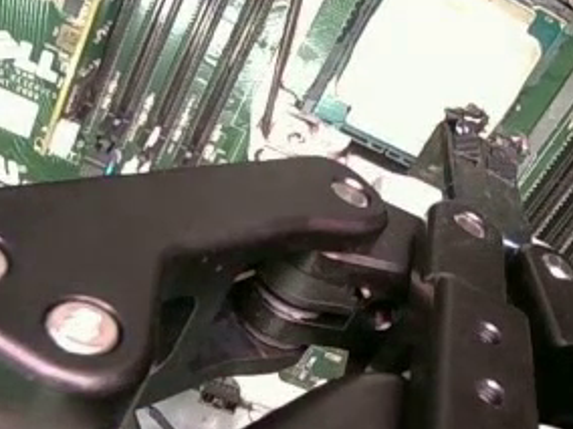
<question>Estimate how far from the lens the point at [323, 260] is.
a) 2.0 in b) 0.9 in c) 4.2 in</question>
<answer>c</answer>
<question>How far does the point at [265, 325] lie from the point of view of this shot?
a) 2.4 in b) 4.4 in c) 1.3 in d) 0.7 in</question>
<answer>b</answer>
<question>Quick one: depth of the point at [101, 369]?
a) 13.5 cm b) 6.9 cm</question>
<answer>b</answer>
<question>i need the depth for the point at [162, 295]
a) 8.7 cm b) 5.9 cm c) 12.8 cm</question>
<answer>a</answer>
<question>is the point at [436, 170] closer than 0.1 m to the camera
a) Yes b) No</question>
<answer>b</answer>
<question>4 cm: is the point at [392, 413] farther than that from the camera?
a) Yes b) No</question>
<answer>a</answer>
